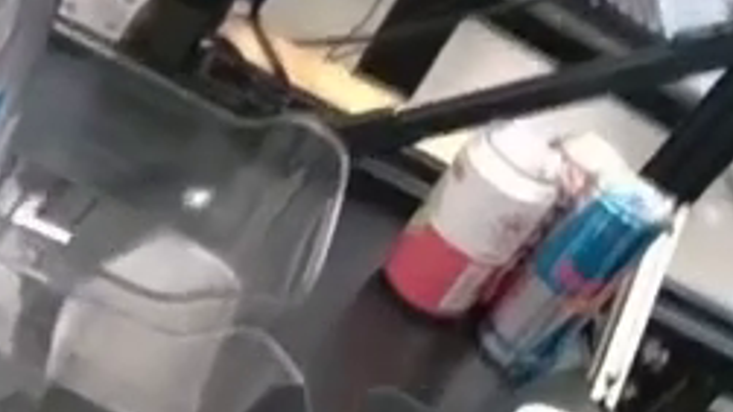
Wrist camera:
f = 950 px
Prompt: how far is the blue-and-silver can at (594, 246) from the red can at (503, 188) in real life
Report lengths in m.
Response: 0.06 meters.

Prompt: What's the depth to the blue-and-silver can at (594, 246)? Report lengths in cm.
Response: 55 centimeters.

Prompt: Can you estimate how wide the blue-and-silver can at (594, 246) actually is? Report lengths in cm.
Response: 5 centimeters.

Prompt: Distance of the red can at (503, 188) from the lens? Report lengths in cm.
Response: 55 centimeters.

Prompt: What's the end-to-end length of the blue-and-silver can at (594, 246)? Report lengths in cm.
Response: 14 centimeters.

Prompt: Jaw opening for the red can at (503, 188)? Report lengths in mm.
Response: 64 millimeters.

